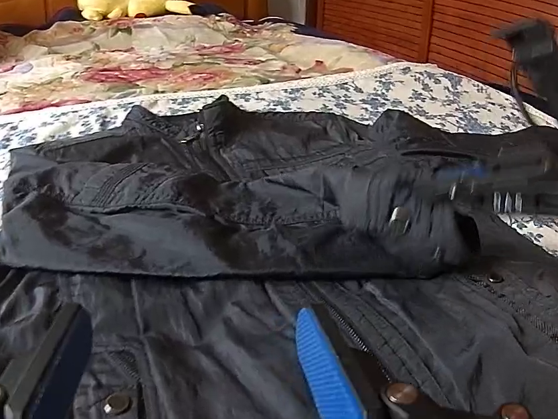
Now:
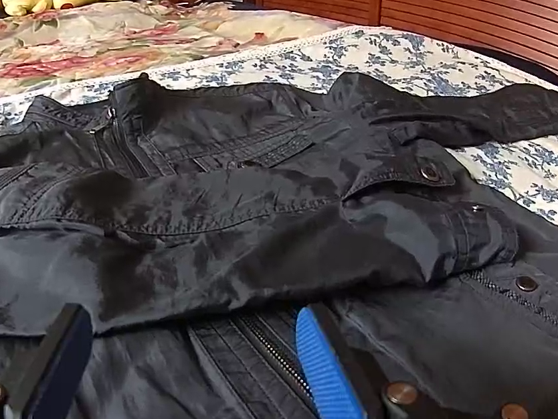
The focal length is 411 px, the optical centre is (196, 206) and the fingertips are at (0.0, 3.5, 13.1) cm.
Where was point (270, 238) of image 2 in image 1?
[321, 233]
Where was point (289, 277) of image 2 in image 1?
[334, 261]
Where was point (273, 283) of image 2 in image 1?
[323, 263]
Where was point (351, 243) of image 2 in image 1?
[375, 240]
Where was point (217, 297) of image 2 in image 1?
[286, 267]
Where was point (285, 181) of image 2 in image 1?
[333, 193]
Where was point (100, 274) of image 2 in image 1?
[205, 241]
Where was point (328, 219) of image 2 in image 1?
[363, 225]
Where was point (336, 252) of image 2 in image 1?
[364, 245]
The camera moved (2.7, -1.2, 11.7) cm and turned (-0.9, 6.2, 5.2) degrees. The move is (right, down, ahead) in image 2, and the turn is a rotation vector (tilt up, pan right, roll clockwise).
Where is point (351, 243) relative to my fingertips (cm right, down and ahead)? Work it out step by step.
In image 1: (375, 240)
Lens distortion: too large to triangulate
Depth ≈ 22.2 cm
Right of the camera ≈ 8.8 cm
Down from the camera ≈ 2.1 cm
Offset = (right, down, depth) - fingertips = (8.8, 2.1, 22.2) - (0.0, 3.5, 13.1) = (8.8, -1.4, 9.1) cm
Between the fingers? no
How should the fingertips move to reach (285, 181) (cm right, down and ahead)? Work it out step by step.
In image 1: (333, 193)
Lens distortion: small
Without the rotation = (333, 193) rotated by (0.9, -6.2, -5.2) degrees = (283, 177)
Parallax in y = 177 - 181 = -4 px, too small to triangulate
Depth ≈ 30.6 cm
Right of the camera = (x - centre x) * depth / focal length = (285 - 196) * 30.6 / 411 = 6.6 cm
Down from the camera = (y - centre y) * depth / focal length = (181 - 206) * 30.6 / 411 = -1.9 cm
Offset = (right, down, depth) - fingertips = (6.6, -1.9, 30.6) - (0.0, 3.5, 13.1) = (6.6, -5.4, 17.5) cm
Between the fingers? no
